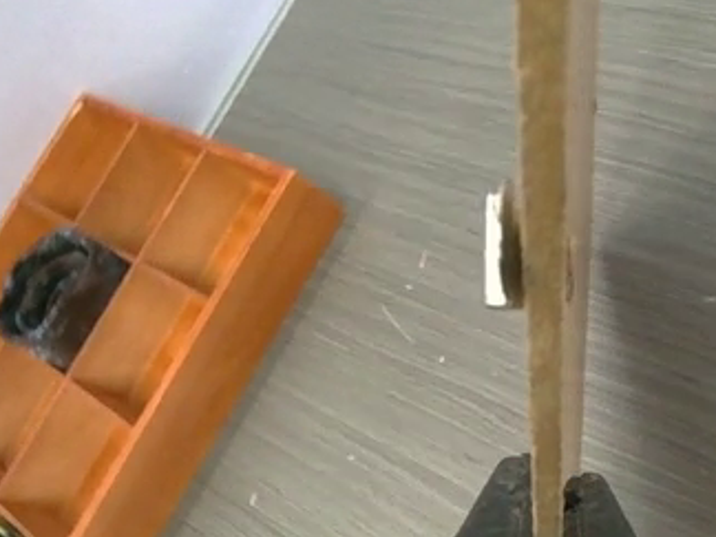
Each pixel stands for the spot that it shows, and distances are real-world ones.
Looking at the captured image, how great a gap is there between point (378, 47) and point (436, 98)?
0.254 feet

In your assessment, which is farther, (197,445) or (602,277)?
(197,445)

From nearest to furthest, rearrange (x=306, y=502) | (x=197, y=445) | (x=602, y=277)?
1. (x=602, y=277)
2. (x=306, y=502)
3. (x=197, y=445)

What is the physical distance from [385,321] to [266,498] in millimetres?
120

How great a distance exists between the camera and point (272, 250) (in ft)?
1.925

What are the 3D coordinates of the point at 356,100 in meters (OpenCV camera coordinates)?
(0.003, -0.108, 0.655)

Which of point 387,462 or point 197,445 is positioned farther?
point 197,445

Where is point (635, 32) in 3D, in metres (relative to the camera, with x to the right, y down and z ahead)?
(0.155, -0.133, 0.532)

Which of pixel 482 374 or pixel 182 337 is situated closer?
pixel 482 374

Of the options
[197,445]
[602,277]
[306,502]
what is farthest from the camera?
[197,445]

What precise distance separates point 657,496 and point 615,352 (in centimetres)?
7.7

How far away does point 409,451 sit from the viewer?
50.1 cm

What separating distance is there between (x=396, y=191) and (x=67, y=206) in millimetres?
261

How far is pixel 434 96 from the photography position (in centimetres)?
61.0

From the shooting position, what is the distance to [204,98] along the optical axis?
827 mm

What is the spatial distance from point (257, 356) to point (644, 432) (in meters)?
0.260

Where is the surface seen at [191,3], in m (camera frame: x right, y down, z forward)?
(-0.120, -0.200, 0.802)

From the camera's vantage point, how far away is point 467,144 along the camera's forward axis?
1.883 ft

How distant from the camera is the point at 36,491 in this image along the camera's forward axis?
2.009 ft

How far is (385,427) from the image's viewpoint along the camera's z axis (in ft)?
1.705

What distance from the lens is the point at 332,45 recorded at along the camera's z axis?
27.44 inches

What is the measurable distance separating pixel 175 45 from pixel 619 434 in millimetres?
514

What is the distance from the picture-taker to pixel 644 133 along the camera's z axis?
0.496 metres
